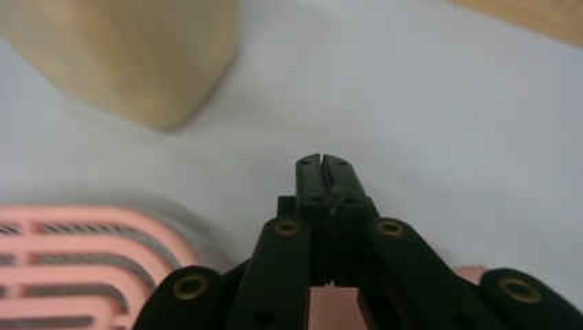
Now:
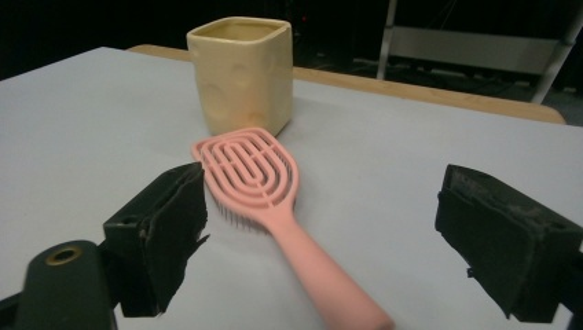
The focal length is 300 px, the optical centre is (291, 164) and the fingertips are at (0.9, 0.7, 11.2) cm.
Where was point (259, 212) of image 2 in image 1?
out of view
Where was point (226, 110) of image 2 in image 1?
[60, 60]
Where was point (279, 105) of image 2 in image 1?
[201, 32]
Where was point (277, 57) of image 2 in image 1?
out of view
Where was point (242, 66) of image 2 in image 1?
out of view
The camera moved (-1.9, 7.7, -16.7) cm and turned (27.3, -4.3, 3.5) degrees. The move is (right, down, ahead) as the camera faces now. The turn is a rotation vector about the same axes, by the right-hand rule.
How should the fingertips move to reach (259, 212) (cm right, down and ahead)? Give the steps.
In image 1: out of view, so can't triangulate
Depth ≈ 21.6 cm
Right of the camera = (x − centre x) × depth / focal length = (259 − 291) × 21.6 / 300 = -2.3 cm
Down from the camera = (y − centre y) × depth / focal length = (212 − 164) × 21.6 / 300 = 3.5 cm
From the fingertips = (right, down, depth) − fingertips = (-2.3, 3.5, 21.6) − (0.9, 0.7, 11.2) = (-3.2, 2.8, 10.4) cm
Between the fingers? no
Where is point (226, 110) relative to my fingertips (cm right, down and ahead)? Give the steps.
In image 1: (60, 60)
Lens distortion: small
Corrected for the turn = (60, 60) rotated by (-27.3, 4.3, -3.5) degrees = (100, 221)
Disparity in x = 100 − 226 = -126 px
Pixels from centre = 100 − 291 = -191 px
Depth = (focal length × move right − pixels from centre × move ahead) / disparity = (300 × (-1.9) − (-191) × (-16.7)) / (-126) = (-570 − 3189.7) / (-126) = -3759.7 / (-126) = 29.8 cm
Right of the camera = (x − centre x) × depth / focal length = (226 − 291) × 29.8 / 300 = -6.5 cm
Down from the camera = (y − centre y) × depth / focal length = (110 − 164) × 29.8 / 300 = -5.4 cm
From the fingertips = (right, down, depth) − fingertips = (-6.5, -5.4, 29.8) − (0.9, 0.7, 11.2) = (-7.4, -6.1, 18.6) cm
Between the fingers? no
